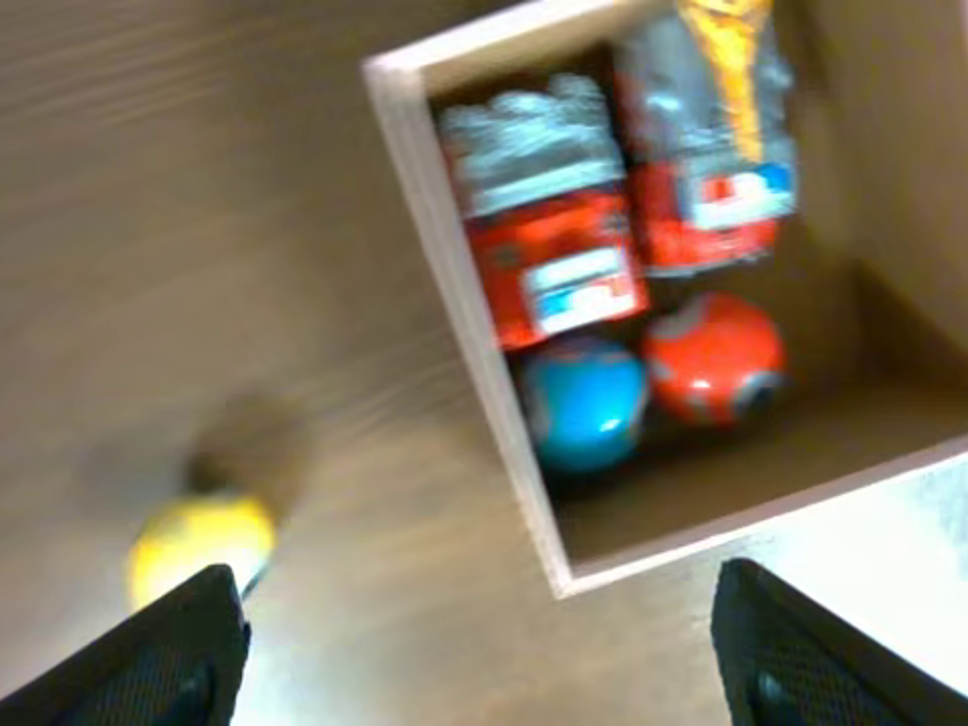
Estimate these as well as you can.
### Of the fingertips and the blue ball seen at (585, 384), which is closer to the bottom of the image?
The fingertips.

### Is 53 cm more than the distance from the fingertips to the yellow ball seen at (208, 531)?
Yes.

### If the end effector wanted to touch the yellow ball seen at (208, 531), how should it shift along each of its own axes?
Left 11.7 cm, down 11.3 cm and forward 14.6 cm.

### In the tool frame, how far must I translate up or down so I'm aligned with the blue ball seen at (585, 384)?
Down 5.3 cm.

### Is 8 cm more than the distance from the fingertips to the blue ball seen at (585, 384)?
No.

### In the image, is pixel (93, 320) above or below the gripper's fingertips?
Above.

